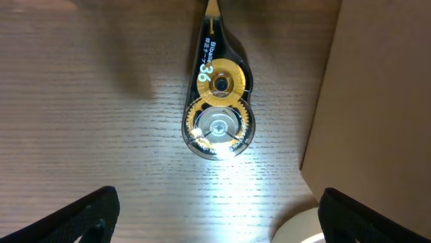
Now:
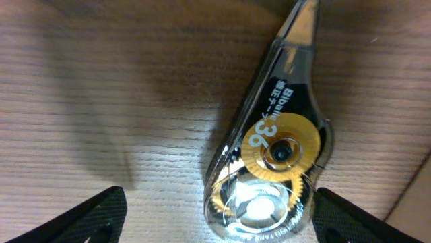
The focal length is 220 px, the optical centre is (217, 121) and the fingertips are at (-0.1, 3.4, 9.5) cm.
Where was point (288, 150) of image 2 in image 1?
[225, 83]
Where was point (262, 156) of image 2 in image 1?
[210, 89]
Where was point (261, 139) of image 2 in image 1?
[205, 76]
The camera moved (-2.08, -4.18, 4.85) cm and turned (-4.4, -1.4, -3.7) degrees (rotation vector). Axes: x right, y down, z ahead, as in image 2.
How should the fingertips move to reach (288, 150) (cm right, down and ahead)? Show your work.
In image 1: (225, 83)
Lens distortion: small
Corrected for the turn = (225, 83) rotated by (4.4, 1.4, 3.7) degrees = (234, 66)
Shift in y = 66 - 150 = -84 px
Pixels from centre = 66 - 121 = -55 px
Depth = (focal length · move down - pixels from centre · move ahead) / shift = (220 · (-4.18) - (-55) · 4.85) / (-84) = (-919.6 - (-266.75)) / (-84) = -652.85 / (-84) = 7.8 cm
Right of the camera = (x - centre x) · depth / focal length = (288 - 217) · 7.8 / 220 = 2.5 cm
Down from the camera = (y - centre y) · depth / focal length = (150 - 121) · 7.8 / 220 = 1.0 cm
Offset = (right, down, depth) - fingertips = (2.5, 1.0, 7.8) - (-0.1, 3.4, 9.5) = (2.6, -2.4, -1.7) cm
Between the fingers? no
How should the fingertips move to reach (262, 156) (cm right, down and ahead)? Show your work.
In image 1: (210, 89)
Lens distortion: small
Corrected for the turn = (210, 89) rotated by (4.4, 1.4, 3.7) degrees = (218, 71)
Shift in y = 71 - 156 = -85 px
Pixels from centre = 71 - 121 = -50 px
Depth = (focal length · move down - pixels from centre · move ahead) / shift = (220 · (-4.18) - (-50) · 4.85) / (-85) = (-919.6 - (-242.5)) / (-85) = -677.1 / (-85) = 8.0 cm
Right of the camera = (x - centre x) · depth / focal length = (262 - 217) · 8.0 / 220 = 1.6 cm
Down from the camera = (y - centre y) · depth / focal length = (156 - 121) · 8.0 / 220 = 1.3 cm
Offset = (right, down, depth) - fingertips = (1.6, 1.3, 8.0) - (-0.1, 3.4, 9.5) = (1.7, -2.1, -1.5) cm
Between the fingers? no
